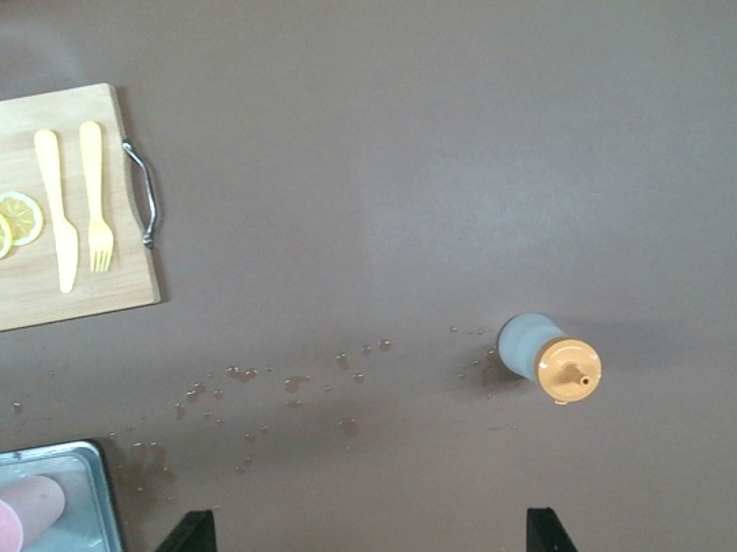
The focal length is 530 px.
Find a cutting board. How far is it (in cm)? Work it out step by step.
Location: (59, 273)
Edge pixels: (26, 97), (65, 318)
Size in the image = sqrt((65 - 26)^2 + (318 - 97)^2) = 224 px
Physical size: about 23.9 cm
Distance from the camera = focal length * physical size / size in the image = 530 * 23.9 / 224 = 56.5 cm
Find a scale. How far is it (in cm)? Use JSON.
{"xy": [85, 540], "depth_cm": 59.1}
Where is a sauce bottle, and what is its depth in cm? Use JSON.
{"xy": [551, 356], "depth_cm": 43.4}
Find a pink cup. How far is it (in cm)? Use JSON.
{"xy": [3, 519], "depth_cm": 49.3}
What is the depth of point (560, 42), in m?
0.563
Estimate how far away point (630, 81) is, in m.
0.566
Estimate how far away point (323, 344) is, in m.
0.600
